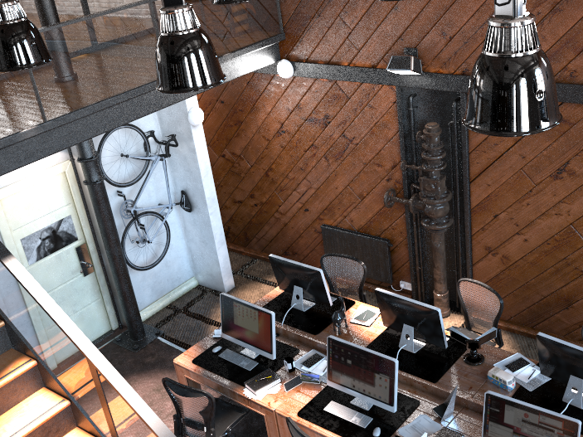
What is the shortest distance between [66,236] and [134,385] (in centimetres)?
186

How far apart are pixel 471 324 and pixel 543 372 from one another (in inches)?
54.2

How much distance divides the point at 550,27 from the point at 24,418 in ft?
17.2

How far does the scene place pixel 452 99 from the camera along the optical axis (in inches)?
300

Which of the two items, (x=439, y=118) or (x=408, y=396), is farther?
(x=439, y=118)

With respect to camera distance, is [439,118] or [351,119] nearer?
[439,118]

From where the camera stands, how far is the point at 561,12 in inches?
248

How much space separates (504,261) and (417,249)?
110cm

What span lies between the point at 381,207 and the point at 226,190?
8.56 feet

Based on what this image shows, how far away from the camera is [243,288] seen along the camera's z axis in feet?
32.0

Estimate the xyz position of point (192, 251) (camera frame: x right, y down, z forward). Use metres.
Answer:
(-1.29, 0.44, 9.79)

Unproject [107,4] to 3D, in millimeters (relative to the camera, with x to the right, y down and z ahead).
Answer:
(-2157, -2517, 8828)

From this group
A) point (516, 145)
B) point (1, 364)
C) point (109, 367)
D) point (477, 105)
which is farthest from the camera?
point (516, 145)

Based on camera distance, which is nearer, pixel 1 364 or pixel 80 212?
pixel 1 364

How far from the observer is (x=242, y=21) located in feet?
26.0

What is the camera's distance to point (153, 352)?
28.7 ft

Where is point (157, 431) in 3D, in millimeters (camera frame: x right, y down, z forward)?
(-750, 1202, 4202)

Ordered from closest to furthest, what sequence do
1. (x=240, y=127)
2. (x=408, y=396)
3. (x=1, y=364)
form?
(x=1, y=364), (x=408, y=396), (x=240, y=127)

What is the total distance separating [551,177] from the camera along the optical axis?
704cm

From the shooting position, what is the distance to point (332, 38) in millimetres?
8039

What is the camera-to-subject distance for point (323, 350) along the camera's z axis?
23.1 ft

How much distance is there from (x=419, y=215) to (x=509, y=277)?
1.23 metres

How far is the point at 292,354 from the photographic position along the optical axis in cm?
706
